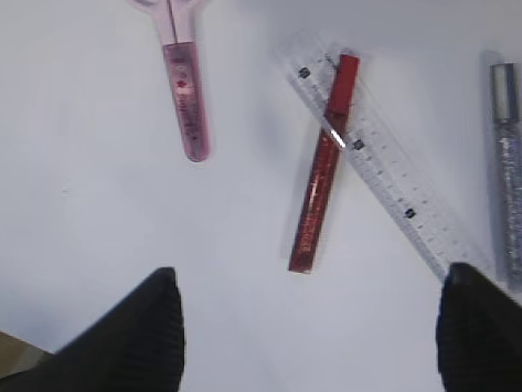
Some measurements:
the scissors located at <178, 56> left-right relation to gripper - Left
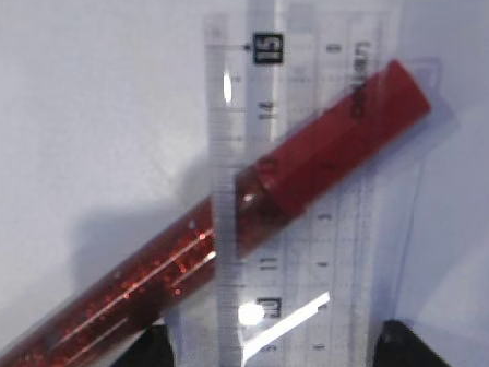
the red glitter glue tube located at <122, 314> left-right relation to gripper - Left
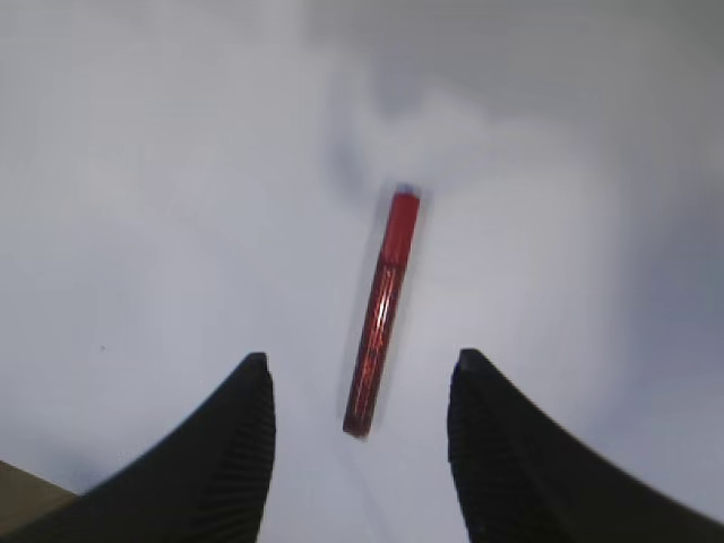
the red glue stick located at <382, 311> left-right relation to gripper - Right
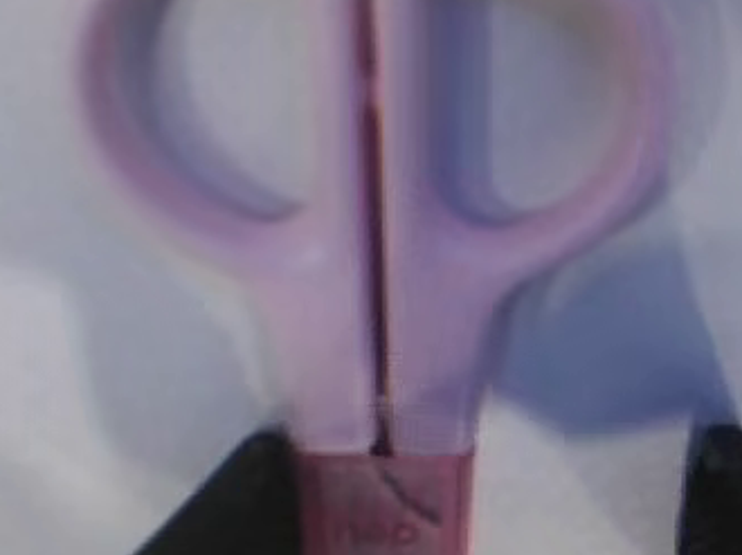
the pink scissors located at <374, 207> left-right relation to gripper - Left
